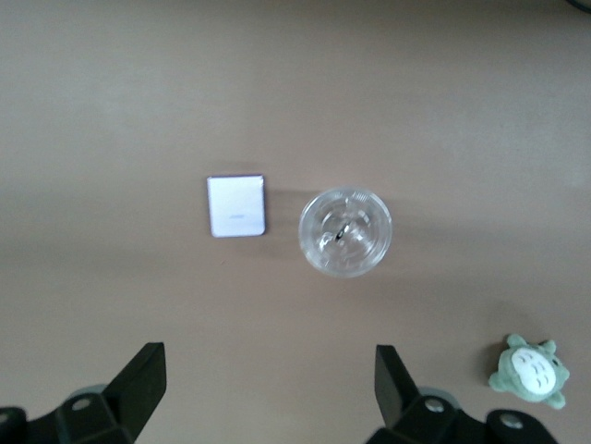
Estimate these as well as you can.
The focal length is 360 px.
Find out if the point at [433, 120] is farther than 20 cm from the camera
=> yes
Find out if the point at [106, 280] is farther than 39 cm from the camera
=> yes
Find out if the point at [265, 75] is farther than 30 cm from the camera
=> yes
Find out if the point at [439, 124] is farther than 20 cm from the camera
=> yes
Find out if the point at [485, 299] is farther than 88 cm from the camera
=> no
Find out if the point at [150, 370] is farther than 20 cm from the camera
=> no
